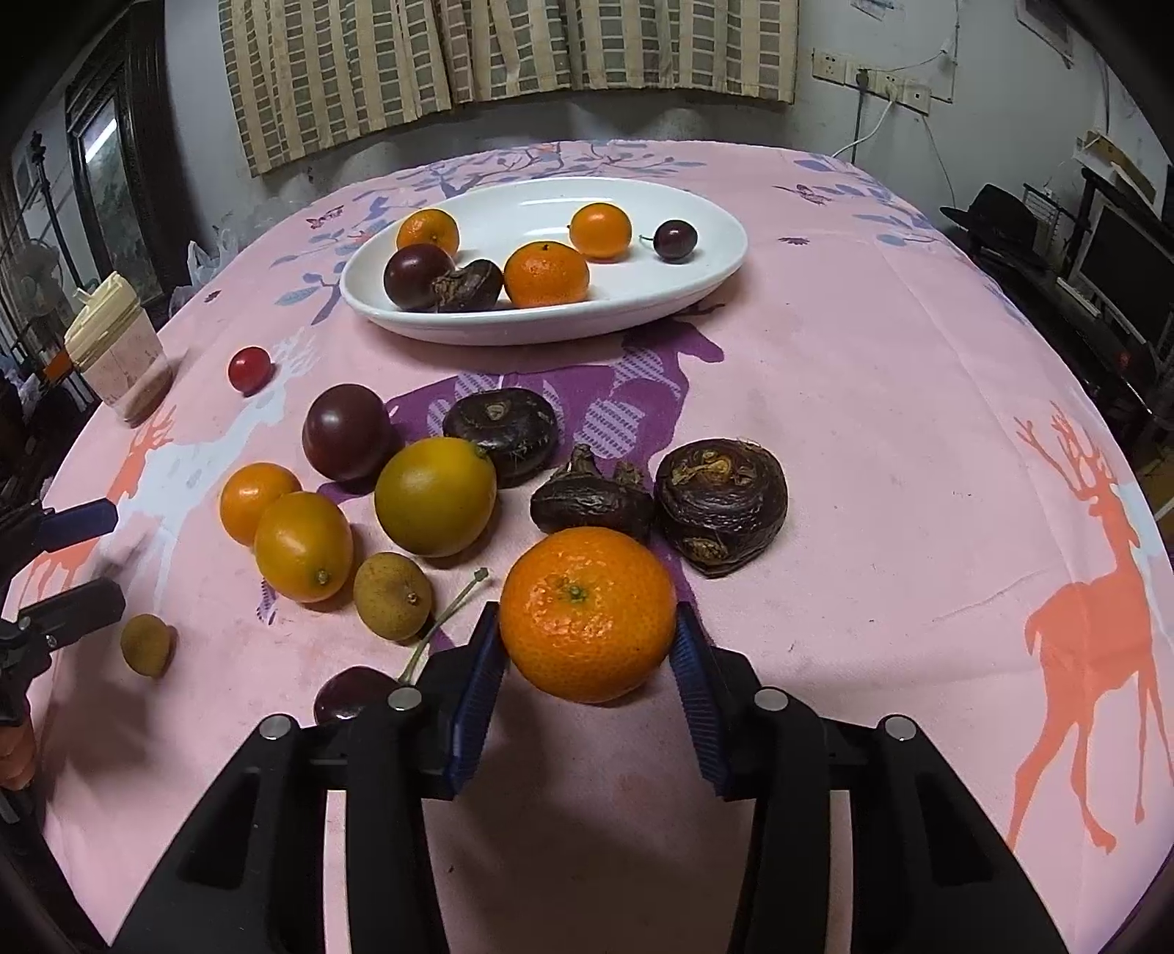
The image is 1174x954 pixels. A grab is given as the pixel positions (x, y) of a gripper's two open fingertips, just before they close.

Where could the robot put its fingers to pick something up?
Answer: [[276, 626], [359, 497]]

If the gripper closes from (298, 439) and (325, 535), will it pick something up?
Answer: No

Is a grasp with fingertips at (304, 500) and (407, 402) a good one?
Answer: Yes

